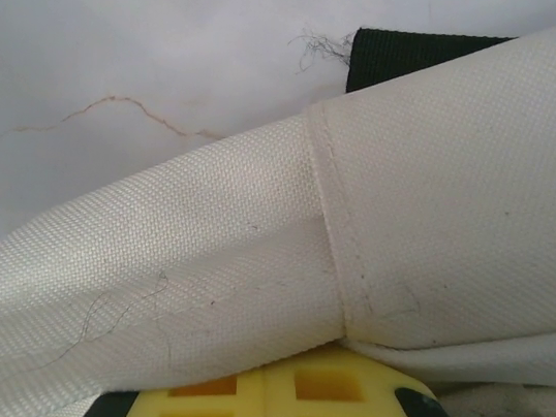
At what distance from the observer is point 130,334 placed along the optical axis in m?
0.073

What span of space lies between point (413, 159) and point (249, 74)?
86mm

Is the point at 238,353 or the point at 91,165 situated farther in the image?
the point at 91,165

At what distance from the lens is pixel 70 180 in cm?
16.5

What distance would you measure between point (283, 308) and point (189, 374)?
0.020m

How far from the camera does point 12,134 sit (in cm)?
17.5

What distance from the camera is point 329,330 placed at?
0.073m

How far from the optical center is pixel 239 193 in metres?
0.086

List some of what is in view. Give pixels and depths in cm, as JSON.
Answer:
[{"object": "canvas", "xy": [242, 259], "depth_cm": 7.9}]

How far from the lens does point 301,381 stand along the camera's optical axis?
7.3cm

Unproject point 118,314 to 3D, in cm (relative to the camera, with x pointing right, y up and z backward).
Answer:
(-3.0, -2.0, -7.6)

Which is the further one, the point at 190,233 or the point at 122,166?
the point at 122,166

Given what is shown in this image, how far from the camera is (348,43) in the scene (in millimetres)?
140

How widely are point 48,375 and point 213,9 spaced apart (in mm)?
136

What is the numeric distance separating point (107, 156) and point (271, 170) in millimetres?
102

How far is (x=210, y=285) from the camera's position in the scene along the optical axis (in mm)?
76

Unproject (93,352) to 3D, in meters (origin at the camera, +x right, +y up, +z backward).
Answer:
(-0.033, -0.026, -0.072)
